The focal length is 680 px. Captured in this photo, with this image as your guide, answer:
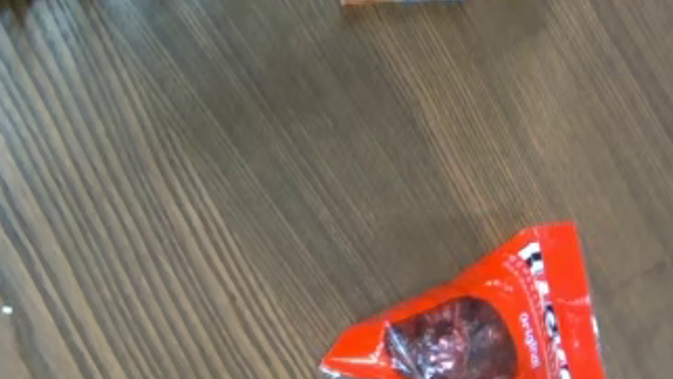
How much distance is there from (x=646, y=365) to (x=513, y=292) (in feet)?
0.427

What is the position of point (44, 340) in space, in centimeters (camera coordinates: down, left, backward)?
(7.5, 14.5, -32.6)

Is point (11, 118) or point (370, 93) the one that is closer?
point (11, 118)

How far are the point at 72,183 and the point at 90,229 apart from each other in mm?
25

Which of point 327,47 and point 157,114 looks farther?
point 327,47

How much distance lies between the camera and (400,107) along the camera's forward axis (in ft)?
1.249

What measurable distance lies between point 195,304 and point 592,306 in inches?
9.36

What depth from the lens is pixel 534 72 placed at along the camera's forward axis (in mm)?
406

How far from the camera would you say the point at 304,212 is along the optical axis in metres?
0.365

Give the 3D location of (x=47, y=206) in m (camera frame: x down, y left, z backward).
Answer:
(0.008, 0.144, -0.325)

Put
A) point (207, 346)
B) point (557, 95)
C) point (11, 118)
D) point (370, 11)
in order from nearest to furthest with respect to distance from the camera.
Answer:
point (11, 118) → point (207, 346) → point (370, 11) → point (557, 95)

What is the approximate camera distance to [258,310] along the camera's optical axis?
1.176 ft

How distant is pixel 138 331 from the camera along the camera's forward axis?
1.114 feet

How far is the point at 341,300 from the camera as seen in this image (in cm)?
37.2

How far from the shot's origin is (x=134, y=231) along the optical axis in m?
0.338

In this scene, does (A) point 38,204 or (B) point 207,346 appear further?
(B) point 207,346

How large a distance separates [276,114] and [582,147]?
18.7cm

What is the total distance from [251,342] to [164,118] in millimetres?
126

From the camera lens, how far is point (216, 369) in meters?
0.352

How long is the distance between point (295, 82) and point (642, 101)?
218 millimetres

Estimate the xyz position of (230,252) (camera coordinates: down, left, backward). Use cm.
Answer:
(3.3, 5.6, -35.3)

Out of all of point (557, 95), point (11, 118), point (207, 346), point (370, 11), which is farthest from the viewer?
point (557, 95)

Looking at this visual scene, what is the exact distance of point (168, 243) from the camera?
0.343 metres
